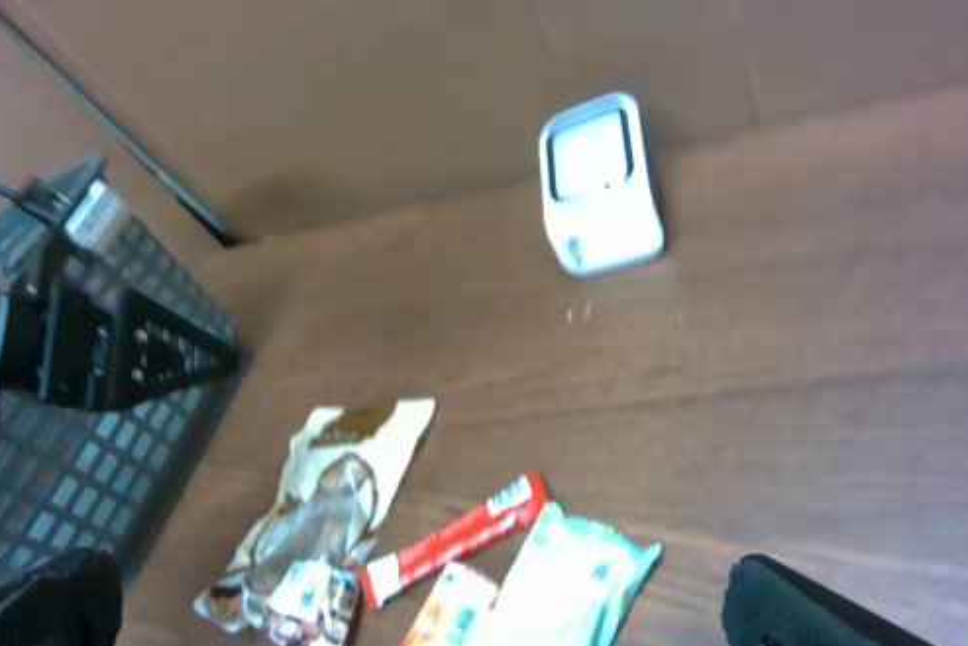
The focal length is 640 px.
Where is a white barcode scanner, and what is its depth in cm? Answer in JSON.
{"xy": [601, 222], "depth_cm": 51.6}
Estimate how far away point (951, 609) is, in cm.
29.6
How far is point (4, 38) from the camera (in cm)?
90.1
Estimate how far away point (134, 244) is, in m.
0.67
